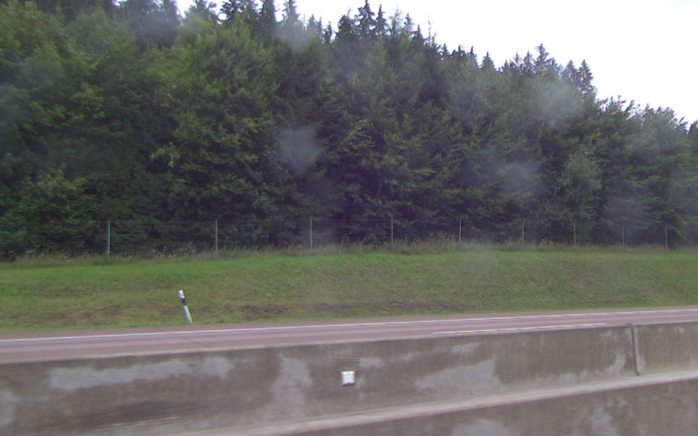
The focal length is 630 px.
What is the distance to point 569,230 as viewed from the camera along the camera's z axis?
46.0 m

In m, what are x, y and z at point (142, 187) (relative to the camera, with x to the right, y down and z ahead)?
(-10.66, -1.52, 33.41)

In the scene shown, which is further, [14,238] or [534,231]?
[534,231]

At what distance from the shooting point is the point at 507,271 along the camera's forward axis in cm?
3411

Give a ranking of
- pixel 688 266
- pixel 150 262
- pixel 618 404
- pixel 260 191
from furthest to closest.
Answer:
1. pixel 688 266
2. pixel 260 191
3. pixel 150 262
4. pixel 618 404

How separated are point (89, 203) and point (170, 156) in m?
4.51

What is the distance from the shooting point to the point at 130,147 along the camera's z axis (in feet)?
110

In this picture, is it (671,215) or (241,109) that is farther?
(671,215)

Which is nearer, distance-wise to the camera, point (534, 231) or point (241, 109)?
point (241, 109)

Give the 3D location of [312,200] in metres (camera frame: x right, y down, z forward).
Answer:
(-2.11, -0.99, 37.33)

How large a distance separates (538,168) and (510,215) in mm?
4477

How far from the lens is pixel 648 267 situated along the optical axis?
39905 millimetres

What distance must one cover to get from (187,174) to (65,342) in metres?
28.5

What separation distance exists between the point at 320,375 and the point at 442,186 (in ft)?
114

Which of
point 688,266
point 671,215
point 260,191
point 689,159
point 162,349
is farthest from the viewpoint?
point 689,159

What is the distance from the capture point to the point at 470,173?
42705mm

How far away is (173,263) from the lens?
28.1 metres

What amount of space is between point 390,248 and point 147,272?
1416cm

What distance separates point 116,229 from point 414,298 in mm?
15222

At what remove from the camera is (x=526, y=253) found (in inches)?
1468

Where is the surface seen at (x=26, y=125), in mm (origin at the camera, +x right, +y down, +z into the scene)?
(-15516, -4246, 31673)

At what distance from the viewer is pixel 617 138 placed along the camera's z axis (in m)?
47.3

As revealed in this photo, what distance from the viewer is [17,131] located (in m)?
29.9
